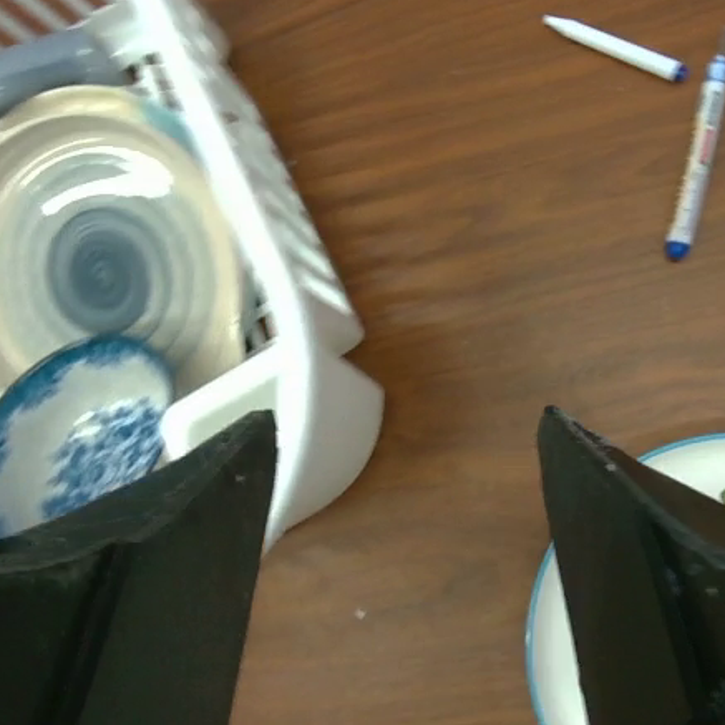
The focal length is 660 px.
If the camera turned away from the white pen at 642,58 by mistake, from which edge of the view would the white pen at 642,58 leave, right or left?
right
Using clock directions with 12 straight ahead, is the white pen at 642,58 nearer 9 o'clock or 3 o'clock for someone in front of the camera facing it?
9 o'clock
